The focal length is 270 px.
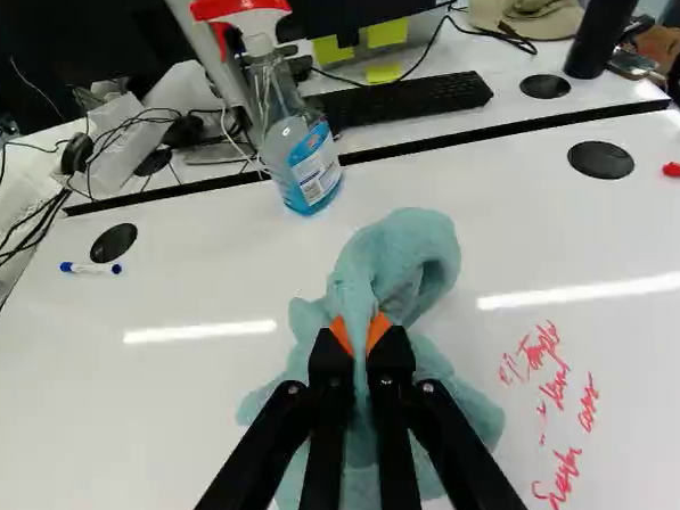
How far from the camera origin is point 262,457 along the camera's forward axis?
9.3 cm

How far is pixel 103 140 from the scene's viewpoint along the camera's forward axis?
61.7cm

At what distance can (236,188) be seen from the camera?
534mm

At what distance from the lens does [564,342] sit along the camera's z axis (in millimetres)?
270

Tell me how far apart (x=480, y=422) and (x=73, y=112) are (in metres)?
3.80

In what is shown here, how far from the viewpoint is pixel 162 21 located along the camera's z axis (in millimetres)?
479

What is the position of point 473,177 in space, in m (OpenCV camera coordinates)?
(0.217, -0.126, 0.435)

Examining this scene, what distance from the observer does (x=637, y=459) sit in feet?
0.66

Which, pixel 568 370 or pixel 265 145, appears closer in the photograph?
pixel 568 370

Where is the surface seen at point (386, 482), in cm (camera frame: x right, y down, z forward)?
(1.5, 7.4, 8.2)

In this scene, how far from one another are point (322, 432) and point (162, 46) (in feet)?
2.21

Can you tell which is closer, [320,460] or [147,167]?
[320,460]

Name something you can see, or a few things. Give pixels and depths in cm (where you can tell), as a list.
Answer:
- tabletop (164,409): 31.3 cm
- towel (399,252)
- spray bottle (302,161): 38.3 cm

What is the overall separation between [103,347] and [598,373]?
59.6cm

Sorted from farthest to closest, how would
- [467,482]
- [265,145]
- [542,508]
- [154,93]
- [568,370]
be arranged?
[154,93] > [265,145] > [568,370] > [542,508] > [467,482]

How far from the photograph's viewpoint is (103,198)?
0.58 m

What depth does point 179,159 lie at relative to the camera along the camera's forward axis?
0.62 meters

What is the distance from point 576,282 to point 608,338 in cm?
7.0
